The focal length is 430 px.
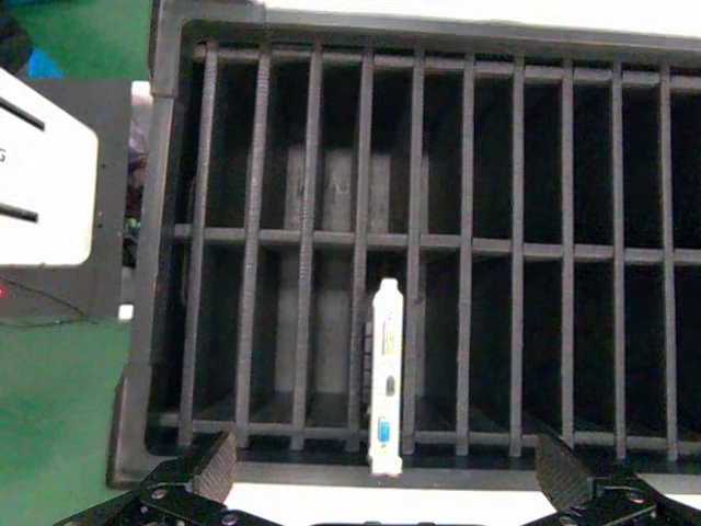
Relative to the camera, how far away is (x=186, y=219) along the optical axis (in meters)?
0.34

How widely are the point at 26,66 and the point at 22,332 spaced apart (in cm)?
71.2

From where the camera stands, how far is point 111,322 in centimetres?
120.5

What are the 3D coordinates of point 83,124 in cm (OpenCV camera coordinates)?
(-57.5, -30.2, 90.8)

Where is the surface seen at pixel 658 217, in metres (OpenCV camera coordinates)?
(0.239, -0.037, 0.331)

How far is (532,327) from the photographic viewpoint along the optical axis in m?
0.37

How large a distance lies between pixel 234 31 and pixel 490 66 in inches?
7.65

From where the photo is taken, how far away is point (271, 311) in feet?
1.27

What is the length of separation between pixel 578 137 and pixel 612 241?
0.11m

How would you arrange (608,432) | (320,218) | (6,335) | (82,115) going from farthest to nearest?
1. (6,335)
2. (82,115)
3. (320,218)
4. (608,432)

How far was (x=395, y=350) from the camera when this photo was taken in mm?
282

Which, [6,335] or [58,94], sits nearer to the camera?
[58,94]

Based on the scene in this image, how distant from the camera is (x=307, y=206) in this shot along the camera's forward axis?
318mm

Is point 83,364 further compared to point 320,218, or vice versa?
point 83,364

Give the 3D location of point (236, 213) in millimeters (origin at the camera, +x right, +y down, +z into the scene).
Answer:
(-110, -49, 403)

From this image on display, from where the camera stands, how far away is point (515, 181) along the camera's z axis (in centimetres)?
32.6

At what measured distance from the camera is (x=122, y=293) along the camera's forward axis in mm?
903

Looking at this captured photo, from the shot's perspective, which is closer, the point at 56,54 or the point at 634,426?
the point at 634,426

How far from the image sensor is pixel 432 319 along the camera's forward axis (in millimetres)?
408

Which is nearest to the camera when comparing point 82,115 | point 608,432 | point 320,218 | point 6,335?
point 608,432

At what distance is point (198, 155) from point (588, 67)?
1.019ft

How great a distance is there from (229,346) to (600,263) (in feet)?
1.06

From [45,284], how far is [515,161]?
95.6 centimetres
